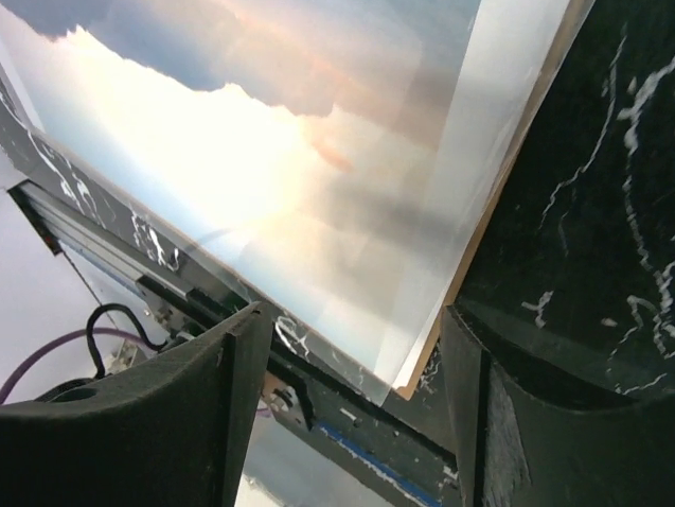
Check the photo: how much farther is the spot at [157, 168] than the spot at [444, 50]? A rough figure will do.
6in.
When you look at this picture and think about how far things are from the camera, which would you say is nearer, the spot at [471, 225] or the spot at [359, 426]?
The spot at [471, 225].
How far does the camera sit from the spot at [632, 277]? A rough figure will do.
4in.
How far from the camera would you say the spot at [157, 360] is? A rough figure will do.
4in.
At what distance from the camera does the spot at [414, 85] appear? A rough figure will do.
4in.
What distance separates the spot at [359, 426] from the spot at [471, 225]? A rough figure will do.
9in.
